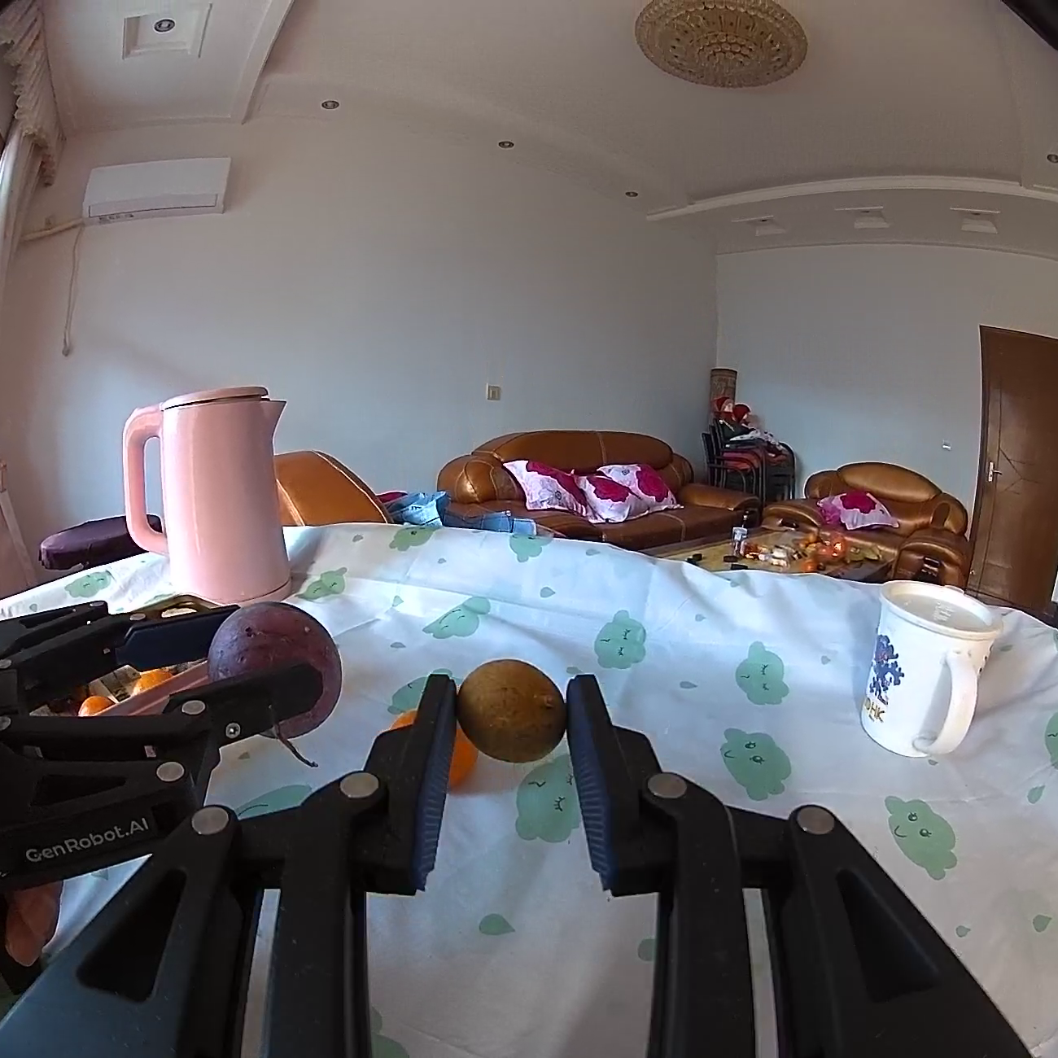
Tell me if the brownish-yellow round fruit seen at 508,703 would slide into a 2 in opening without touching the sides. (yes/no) yes
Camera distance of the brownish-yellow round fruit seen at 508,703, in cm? roughly 11.3 cm
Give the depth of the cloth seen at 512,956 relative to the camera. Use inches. roughly 5.7 in
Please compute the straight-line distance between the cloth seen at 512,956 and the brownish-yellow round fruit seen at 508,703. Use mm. roughly 119 mm
